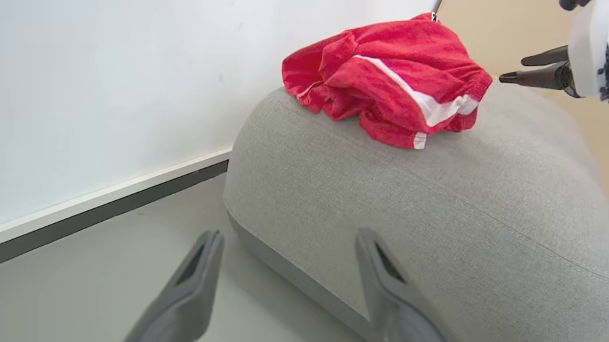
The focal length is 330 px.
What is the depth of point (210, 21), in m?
0.594
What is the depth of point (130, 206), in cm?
66.4
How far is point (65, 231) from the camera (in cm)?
57.2
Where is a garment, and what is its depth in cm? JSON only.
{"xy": [392, 73], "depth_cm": 36.2}
